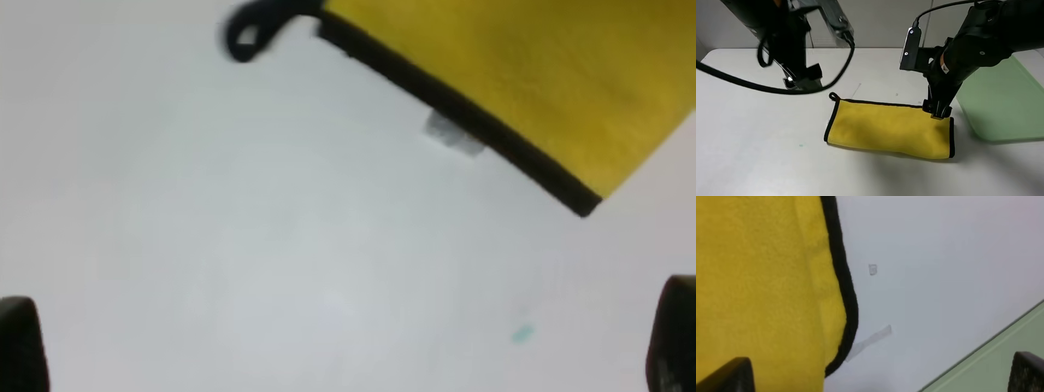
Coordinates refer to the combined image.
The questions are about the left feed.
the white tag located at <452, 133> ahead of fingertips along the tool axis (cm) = 18
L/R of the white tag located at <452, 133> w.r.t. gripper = right
